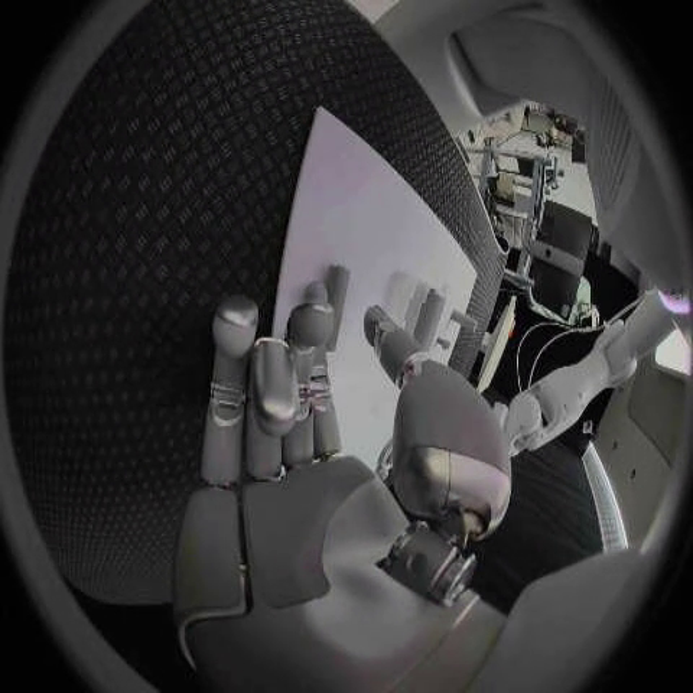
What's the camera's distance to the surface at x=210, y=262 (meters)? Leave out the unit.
0.088
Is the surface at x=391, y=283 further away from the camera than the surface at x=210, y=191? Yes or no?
yes
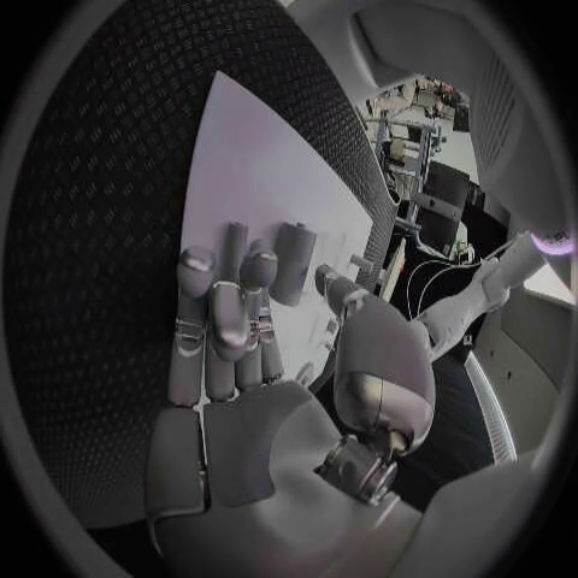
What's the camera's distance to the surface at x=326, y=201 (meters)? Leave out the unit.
0.184
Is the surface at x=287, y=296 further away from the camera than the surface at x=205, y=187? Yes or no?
yes
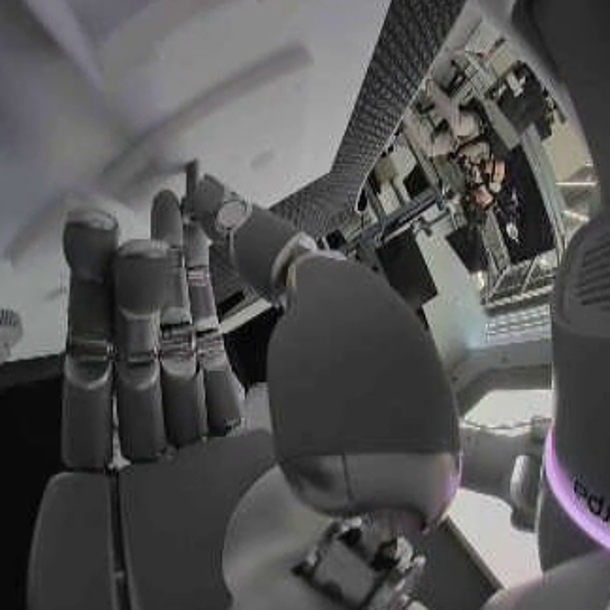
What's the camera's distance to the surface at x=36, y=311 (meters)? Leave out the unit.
0.118
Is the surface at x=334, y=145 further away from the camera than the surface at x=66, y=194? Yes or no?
yes
